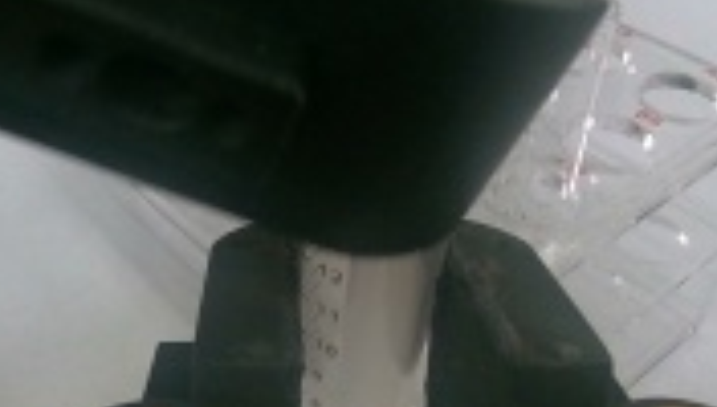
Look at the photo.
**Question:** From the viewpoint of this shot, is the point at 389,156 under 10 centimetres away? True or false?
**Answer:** True.

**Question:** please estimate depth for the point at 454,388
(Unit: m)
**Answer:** ~0.091 metres.

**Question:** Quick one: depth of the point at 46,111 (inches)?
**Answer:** ~2.4 inches.

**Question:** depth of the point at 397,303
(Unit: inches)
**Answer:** ~3.4 inches.

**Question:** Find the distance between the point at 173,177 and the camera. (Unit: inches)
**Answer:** ~2.6 inches.

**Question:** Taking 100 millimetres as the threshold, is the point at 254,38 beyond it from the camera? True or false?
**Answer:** False.

